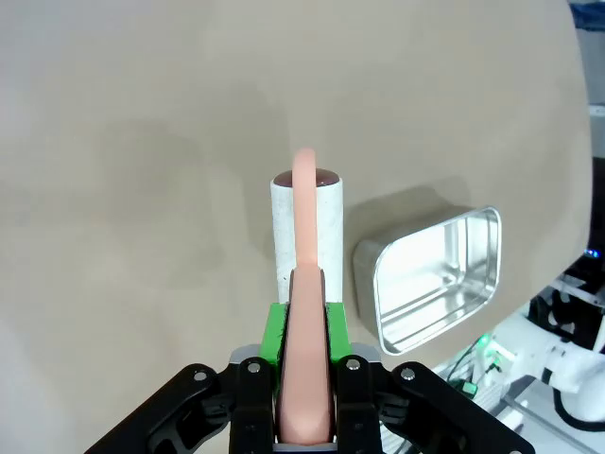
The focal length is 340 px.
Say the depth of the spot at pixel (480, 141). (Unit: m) roughly 0.391 m
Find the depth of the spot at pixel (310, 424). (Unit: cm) roughly 8.9 cm
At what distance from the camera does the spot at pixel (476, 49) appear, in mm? roughly 362 mm
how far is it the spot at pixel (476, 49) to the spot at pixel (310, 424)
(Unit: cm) roughly 45.9 cm
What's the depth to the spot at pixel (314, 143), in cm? roughly 30.6 cm
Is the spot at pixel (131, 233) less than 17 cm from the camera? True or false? false
